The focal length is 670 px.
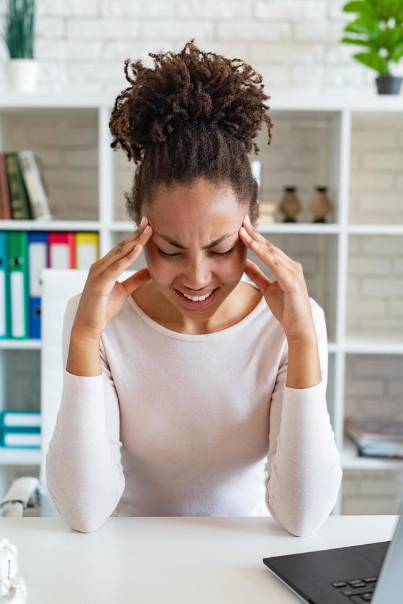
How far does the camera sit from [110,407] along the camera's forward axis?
3.96 ft

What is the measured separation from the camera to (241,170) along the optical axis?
45.4 inches

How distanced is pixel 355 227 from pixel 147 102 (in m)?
1.25

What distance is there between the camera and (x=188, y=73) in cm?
111

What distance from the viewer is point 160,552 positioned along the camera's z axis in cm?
86

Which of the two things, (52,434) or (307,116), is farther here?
(307,116)

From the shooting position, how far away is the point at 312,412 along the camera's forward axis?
1.04 meters

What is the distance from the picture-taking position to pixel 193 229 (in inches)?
42.3

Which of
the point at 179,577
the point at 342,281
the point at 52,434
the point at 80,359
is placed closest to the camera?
the point at 179,577

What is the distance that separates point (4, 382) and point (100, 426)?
154cm

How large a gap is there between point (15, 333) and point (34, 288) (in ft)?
0.54

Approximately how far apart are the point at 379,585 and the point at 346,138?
5.87 feet

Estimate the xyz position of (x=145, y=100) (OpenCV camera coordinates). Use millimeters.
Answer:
(-97, -347, 1149)

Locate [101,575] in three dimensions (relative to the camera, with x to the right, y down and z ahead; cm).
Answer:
(-12, 33, 80)

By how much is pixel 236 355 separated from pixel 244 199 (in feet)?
0.96

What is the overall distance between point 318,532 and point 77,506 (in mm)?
355

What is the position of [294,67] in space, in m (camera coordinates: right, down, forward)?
(0.34, -0.85, 2.43)

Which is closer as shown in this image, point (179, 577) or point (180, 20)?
point (179, 577)

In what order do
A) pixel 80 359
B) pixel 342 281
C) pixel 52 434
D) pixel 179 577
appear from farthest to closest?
pixel 342 281
pixel 52 434
pixel 80 359
pixel 179 577

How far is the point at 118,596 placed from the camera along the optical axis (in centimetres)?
75

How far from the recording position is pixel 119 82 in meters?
2.46

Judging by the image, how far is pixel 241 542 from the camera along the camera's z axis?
0.90 metres
